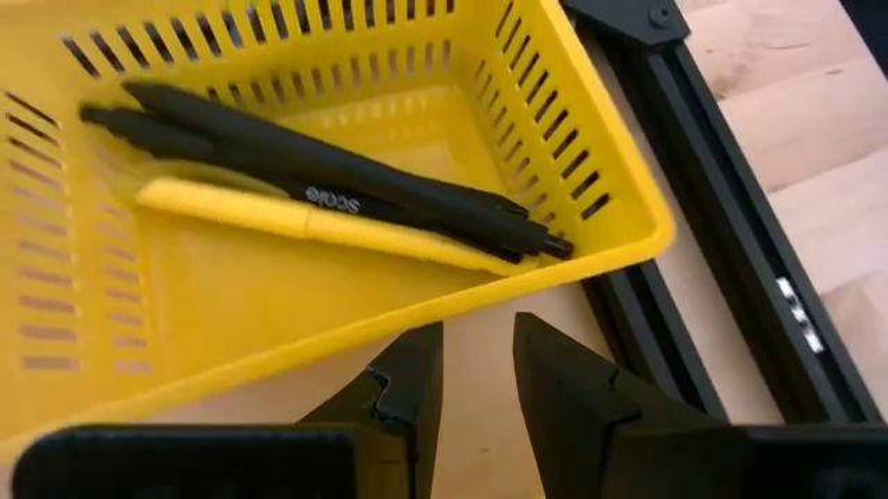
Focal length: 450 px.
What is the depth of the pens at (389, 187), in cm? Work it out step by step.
Actual size ≈ 15.5 cm
Opposite edges: (132, 93), (569, 253)
Apparent size = √((569 - 132)² + (253 - 93)²) = 465 px
Distance from the camera = focal length · actual size / apparent size = 450 · 15.5 / 465 = 15.0 cm
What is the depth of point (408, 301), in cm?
16.5
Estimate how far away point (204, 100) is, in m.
0.154
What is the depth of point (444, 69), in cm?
18.1
